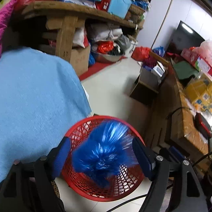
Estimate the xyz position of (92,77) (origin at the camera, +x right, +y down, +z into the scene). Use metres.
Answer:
(-0.140, -0.290, 0.988)

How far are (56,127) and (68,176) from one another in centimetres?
12.1

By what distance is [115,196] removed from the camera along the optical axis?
168mm

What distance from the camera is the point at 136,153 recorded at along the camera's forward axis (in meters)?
0.094

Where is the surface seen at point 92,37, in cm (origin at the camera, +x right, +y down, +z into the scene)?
(-13.2, -72.0, 86.0)

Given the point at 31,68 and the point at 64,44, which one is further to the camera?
the point at 64,44

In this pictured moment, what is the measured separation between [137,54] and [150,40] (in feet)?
1.932

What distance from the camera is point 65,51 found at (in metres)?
0.507

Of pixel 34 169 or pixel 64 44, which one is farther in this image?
pixel 64 44

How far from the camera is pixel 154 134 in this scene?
425 millimetres

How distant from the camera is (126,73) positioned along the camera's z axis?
1248 mm

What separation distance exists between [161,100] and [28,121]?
687 mm

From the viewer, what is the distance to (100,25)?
2.569 ft

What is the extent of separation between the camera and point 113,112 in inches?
30.75

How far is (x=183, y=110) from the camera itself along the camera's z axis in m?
0.276

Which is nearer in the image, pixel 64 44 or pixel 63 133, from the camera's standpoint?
pixel 63 133

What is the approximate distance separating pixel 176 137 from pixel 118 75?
102.2 cm
